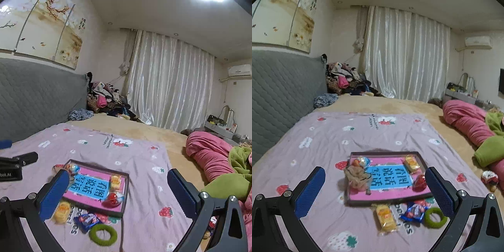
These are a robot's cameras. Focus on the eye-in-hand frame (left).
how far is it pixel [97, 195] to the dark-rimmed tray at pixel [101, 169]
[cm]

15.4 cm

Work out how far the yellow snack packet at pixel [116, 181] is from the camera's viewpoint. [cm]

46.0 cm

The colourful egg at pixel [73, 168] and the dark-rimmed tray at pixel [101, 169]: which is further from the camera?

The dark-rimmed tray

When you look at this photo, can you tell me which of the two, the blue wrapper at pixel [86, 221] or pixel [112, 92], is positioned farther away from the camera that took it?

Pixel [112, 92]

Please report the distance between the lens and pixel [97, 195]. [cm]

39.3 cm

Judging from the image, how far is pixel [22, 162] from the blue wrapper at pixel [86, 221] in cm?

27.1 cm

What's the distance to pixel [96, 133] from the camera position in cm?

96.5 cm

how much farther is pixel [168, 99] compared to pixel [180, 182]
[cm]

250.9 cm

